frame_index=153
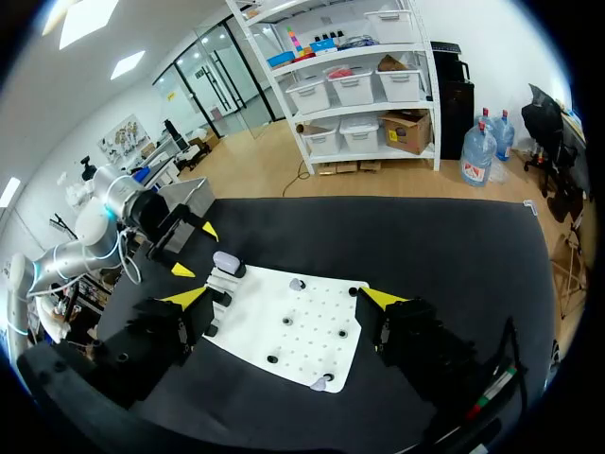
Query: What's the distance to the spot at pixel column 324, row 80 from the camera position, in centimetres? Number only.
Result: 114.4
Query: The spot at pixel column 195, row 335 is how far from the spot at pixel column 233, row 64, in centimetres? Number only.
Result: 392.4
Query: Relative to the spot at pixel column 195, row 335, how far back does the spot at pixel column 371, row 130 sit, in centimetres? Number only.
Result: 121.9
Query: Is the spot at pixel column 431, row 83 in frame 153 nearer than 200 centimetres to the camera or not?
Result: Yes
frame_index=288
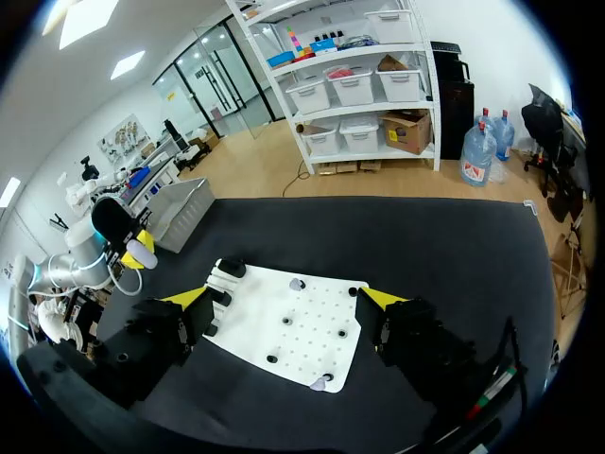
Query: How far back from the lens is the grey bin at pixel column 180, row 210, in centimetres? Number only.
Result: 47.2
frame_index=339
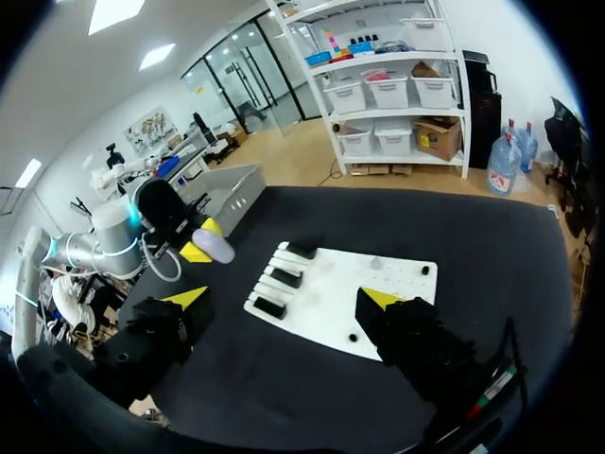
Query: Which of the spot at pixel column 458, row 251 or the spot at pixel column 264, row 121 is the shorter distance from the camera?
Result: spot at pixel column 458, row 251
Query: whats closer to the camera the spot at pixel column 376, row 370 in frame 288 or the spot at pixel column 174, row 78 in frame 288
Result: spot at pixel column 376, row 370 in frame 288
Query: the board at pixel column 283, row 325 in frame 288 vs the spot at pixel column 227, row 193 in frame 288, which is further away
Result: spot at pixel column 227, row 193 in frame 288
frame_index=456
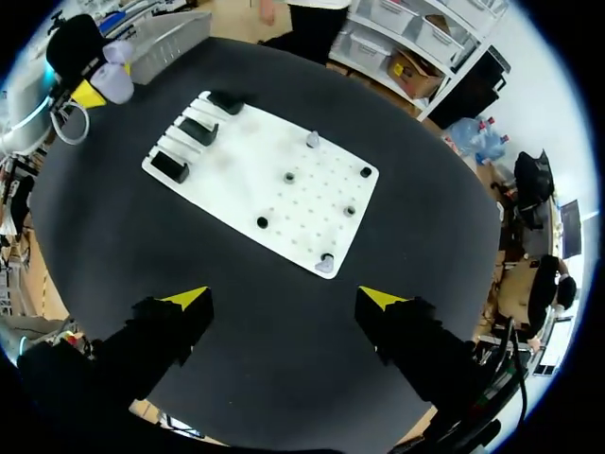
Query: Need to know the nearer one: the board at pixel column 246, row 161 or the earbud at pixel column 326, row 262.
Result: earbud
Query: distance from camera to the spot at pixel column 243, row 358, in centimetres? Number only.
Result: 19.1
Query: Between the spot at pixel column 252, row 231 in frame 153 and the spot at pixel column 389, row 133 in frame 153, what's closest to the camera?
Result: spot at pixel column 252, row 231 in frame 153
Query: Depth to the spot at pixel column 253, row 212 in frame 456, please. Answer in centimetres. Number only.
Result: 22.1
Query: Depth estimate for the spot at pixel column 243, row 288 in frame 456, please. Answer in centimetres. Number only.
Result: 20.9
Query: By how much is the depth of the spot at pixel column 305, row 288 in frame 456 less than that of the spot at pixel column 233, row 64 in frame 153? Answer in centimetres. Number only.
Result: 242.6
